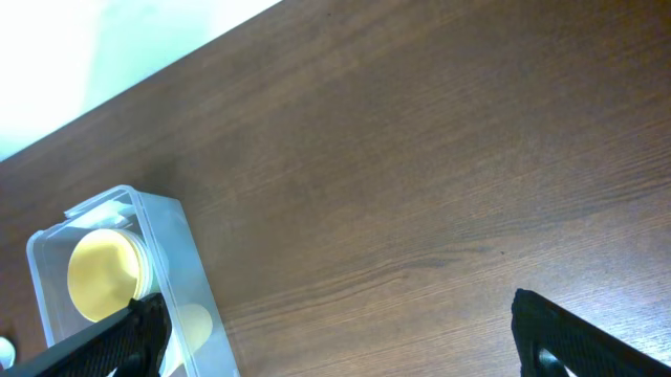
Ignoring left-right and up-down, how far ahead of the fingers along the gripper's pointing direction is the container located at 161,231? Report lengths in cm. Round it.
29 cm.

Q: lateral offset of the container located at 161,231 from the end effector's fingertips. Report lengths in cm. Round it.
Left 22 cm.

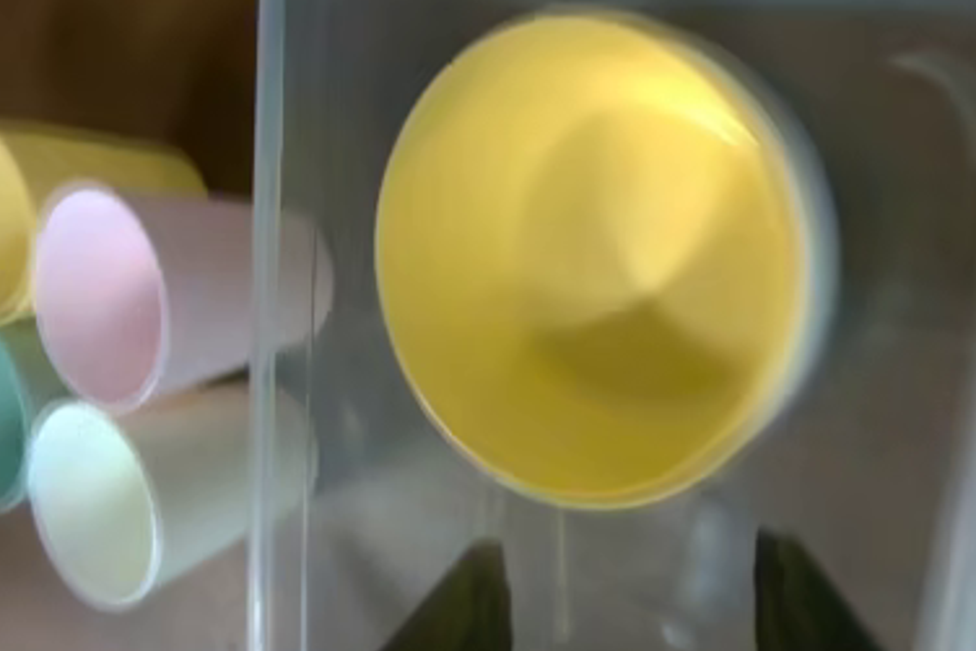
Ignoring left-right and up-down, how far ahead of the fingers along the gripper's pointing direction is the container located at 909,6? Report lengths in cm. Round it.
17 cm.

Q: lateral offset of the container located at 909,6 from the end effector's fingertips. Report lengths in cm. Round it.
Right 8 cm.

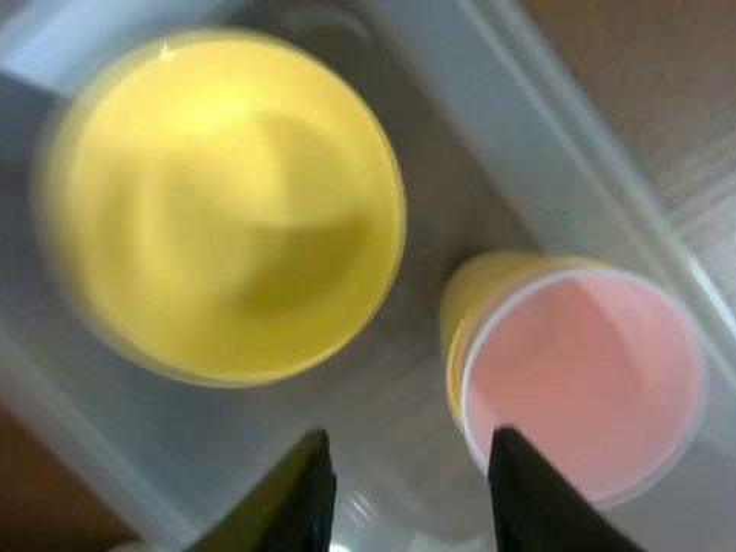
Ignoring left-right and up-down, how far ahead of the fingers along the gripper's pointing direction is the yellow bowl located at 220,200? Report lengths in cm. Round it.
14 cm.

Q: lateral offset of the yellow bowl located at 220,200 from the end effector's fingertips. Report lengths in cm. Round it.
Left 9 cm.

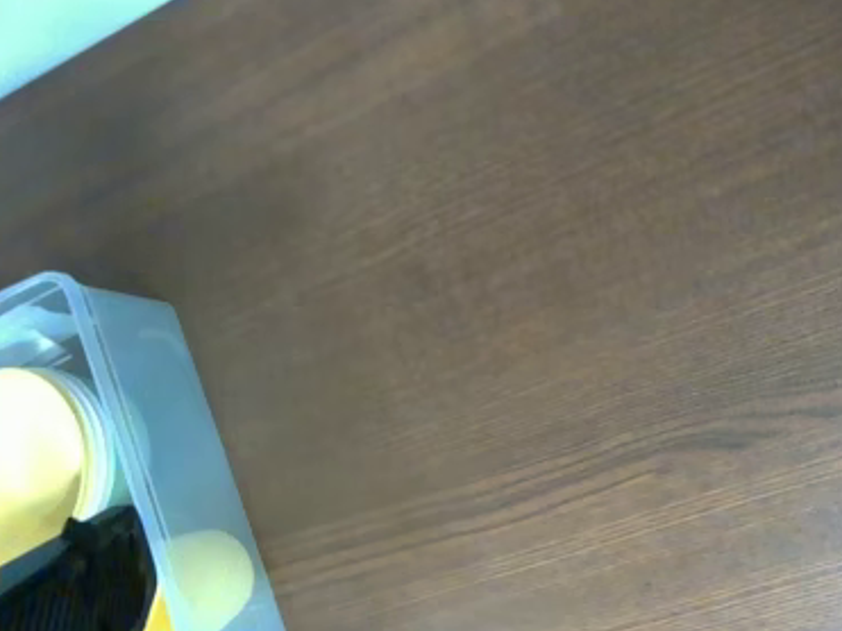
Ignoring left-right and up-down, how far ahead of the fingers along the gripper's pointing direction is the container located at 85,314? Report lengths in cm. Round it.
29 cm.

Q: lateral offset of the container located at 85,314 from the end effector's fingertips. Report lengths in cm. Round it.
Left 24 cm.

